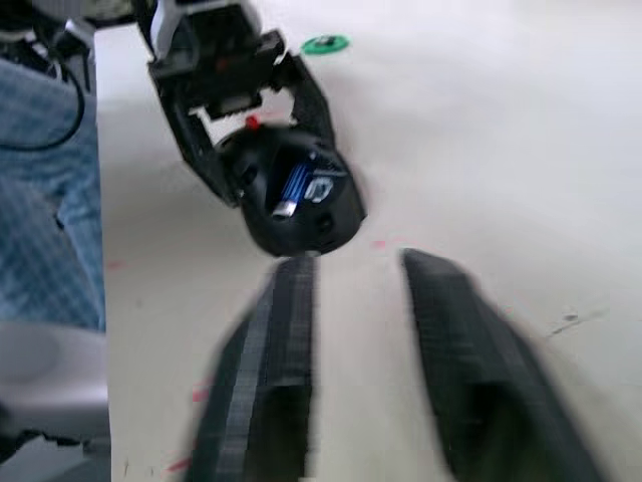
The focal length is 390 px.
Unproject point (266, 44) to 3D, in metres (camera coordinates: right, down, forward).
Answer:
(-0.033, -0.109, 0.228)

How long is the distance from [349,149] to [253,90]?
2.82 inches

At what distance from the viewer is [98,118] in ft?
1.111

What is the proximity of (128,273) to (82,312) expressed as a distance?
77.7cm

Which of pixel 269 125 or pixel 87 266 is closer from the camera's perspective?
pixel 269 125

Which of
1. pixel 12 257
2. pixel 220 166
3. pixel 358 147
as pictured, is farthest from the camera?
pixel 12 257

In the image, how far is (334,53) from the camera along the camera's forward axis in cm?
37.6

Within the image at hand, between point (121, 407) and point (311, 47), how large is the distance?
0.364 meters

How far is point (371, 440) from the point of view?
0.328 ft

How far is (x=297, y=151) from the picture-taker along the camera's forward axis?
0.201 metres

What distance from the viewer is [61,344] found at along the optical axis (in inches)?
13.42

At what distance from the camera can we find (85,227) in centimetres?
70.3

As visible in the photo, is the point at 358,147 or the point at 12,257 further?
the point at 12,257

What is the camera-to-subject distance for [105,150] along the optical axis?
29.2cm

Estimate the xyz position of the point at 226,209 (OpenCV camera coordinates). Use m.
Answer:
(-0.054, -0.013, 0.221)

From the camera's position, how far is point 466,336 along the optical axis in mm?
65

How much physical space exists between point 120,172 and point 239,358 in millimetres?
243

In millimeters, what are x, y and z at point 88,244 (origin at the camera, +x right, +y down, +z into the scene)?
(-430, 22, 715)

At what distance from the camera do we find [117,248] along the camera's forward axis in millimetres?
207

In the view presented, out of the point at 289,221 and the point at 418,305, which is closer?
the point at 418,305

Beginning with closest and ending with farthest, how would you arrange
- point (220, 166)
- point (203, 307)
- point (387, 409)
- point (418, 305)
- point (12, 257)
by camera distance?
1. point (418, 305)
2. point (387, 409)
3. point (203, 307)
4. point (220, 166)
5. point (12, 257)

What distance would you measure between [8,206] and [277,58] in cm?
73.4

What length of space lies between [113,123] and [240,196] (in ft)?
0.659
